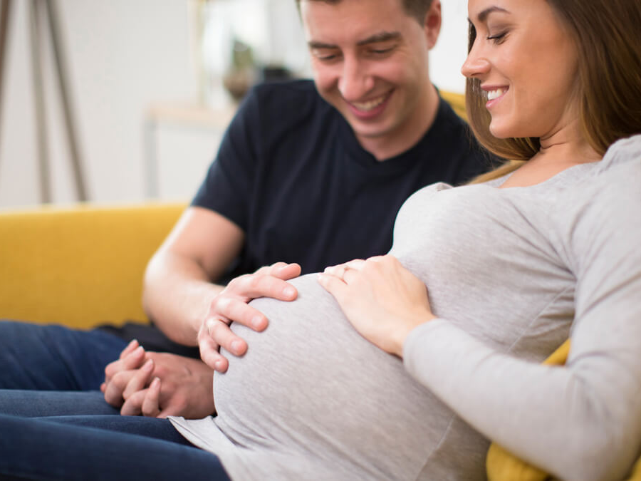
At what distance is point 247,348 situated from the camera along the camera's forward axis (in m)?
0.85

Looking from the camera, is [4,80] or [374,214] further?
[4,80]

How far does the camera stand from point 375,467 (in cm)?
76

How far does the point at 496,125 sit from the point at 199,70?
2207 millimetres

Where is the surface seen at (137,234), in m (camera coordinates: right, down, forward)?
(-0.42, -0.01, 1.48)

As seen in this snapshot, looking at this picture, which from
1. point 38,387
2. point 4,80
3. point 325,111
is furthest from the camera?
point 4,80

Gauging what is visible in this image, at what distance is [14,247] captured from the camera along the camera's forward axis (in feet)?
4.52

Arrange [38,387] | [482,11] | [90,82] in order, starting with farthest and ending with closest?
[90,82] > [38,387] > [482,11]

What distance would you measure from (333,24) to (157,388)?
717 millimetres

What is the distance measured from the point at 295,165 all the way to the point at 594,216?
2.46 ft

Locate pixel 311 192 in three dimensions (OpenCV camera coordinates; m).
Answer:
(-0.02, -0.10, 1.29)

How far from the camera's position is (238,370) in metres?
0.84

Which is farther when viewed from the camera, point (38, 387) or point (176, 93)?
point (176, 93)

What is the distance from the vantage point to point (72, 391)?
3.79 feet

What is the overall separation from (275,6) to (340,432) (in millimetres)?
2213

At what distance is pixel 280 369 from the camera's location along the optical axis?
2.64ft

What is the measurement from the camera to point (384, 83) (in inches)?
49.5

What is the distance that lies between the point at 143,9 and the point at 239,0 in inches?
36.1

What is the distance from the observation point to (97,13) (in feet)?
10.9

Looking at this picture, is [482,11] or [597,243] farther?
[482,11]

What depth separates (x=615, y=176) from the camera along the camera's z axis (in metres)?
0.72

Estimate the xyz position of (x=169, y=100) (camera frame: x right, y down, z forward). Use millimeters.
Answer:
(-772, -712, 3318)

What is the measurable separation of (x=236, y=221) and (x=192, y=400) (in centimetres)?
46
